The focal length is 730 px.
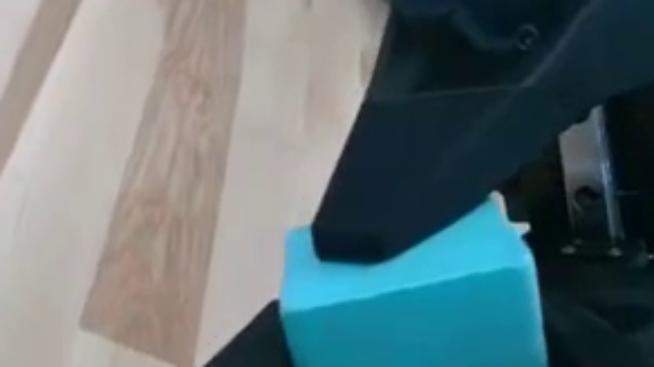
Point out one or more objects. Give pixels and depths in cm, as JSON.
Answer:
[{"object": "block", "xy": [422, 359], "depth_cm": 8.5}]

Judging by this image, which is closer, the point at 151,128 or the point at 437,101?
the point at 437,101

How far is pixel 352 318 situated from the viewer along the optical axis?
84 millimetres

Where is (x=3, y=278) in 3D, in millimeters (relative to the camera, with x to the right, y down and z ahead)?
(-112, 33, 253)

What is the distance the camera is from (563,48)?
0.109m

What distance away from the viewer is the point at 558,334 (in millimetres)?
91

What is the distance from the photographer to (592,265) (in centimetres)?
15.2

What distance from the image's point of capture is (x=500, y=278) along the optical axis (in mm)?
83

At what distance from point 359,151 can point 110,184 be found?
23.0 centimetres

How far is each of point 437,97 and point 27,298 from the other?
0.197m

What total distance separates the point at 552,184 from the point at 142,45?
0.906ft

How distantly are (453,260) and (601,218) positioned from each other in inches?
2.99

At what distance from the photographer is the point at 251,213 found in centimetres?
36.2

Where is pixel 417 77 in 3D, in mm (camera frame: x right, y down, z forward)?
(15, -18, 123)

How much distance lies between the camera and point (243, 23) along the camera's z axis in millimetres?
460

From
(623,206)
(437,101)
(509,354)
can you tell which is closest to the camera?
(509,354)

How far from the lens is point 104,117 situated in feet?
1.086

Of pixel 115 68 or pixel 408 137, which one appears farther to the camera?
pixel 115 68
